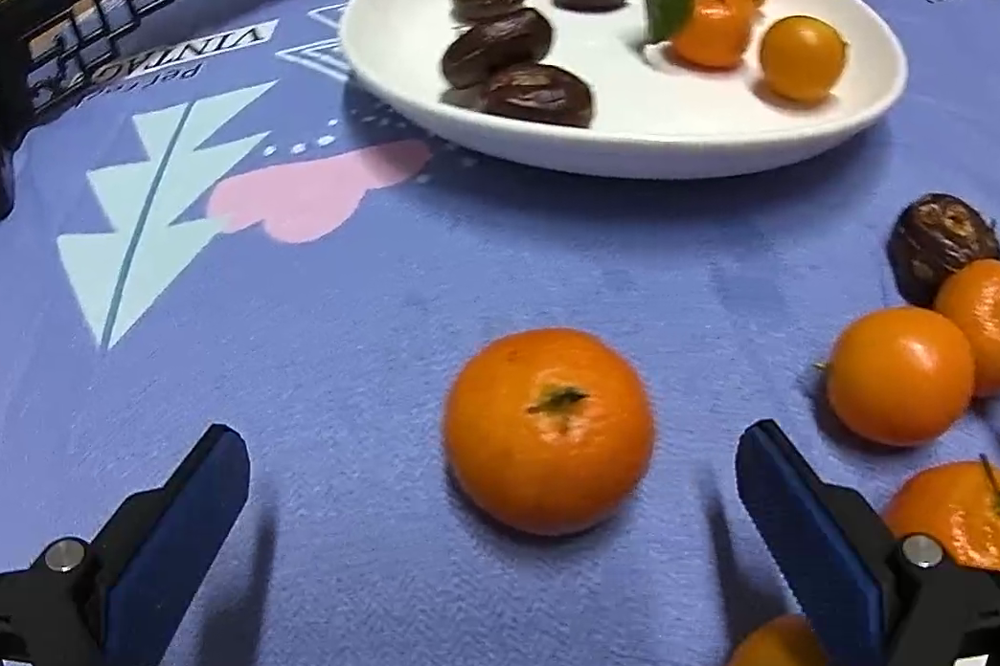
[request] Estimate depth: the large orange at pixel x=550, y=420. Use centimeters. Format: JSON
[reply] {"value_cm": 10.5}
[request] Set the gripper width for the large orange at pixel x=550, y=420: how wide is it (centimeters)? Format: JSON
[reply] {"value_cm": 4.1}
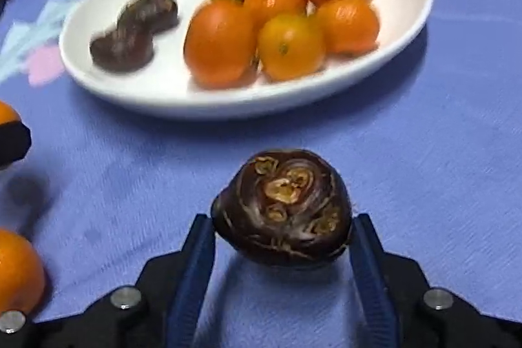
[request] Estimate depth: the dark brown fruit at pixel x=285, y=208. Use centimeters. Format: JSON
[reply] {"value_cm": 11.3}
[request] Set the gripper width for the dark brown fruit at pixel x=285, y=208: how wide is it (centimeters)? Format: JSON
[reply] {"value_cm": 4.3}
